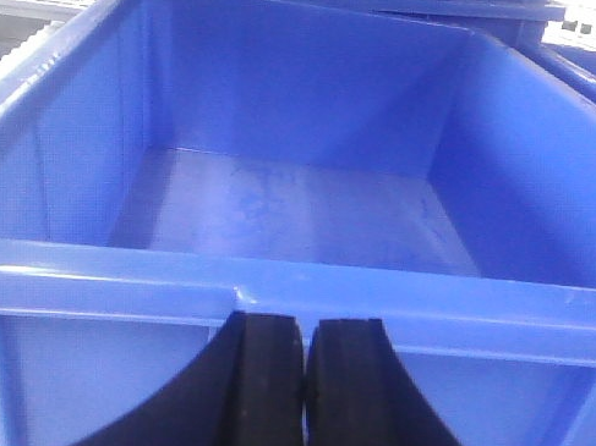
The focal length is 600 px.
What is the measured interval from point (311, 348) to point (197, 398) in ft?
0.089

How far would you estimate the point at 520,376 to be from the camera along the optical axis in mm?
211

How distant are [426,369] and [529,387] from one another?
0.040m

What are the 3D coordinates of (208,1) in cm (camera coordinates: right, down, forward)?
(-8.4, -20.8, 56.7)

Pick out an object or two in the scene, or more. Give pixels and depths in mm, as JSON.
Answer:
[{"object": "large blue bin", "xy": [291, 286], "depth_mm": 185}]

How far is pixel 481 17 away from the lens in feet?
1.960

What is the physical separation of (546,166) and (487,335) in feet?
0.916

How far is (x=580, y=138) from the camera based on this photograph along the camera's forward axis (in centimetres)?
39.4

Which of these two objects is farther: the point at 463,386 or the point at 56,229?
the point at 56,229

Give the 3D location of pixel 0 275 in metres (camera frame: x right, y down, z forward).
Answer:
(-0.085, 0.015, 0.173)

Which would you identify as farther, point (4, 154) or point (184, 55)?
point (184, 55)

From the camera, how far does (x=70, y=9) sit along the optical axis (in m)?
0.991

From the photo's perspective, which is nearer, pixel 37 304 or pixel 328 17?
pixel 37 304

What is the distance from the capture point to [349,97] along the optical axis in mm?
625

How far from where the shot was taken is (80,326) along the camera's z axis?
19.0 cm

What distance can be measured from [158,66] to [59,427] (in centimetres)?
44.1

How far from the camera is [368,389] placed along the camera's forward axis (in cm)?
9.2

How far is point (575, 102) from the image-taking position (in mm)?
405
